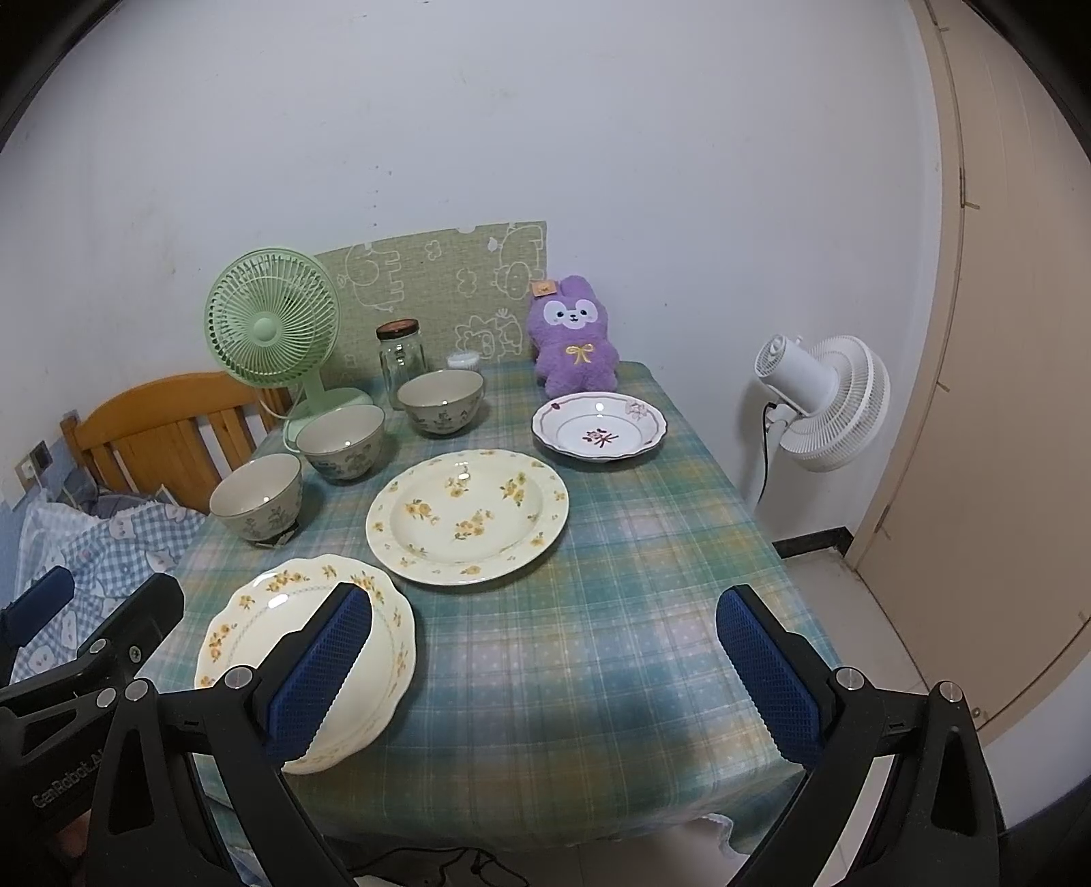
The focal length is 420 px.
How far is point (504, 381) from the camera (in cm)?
74.0
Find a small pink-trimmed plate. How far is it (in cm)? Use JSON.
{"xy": [592, 426], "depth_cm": 58.3}
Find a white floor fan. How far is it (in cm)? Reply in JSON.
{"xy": [831, 389], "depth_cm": 64.2}
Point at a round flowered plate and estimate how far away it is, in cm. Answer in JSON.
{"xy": [471, 516], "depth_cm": 44.1}
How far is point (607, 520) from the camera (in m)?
0.435
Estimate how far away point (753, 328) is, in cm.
78.0
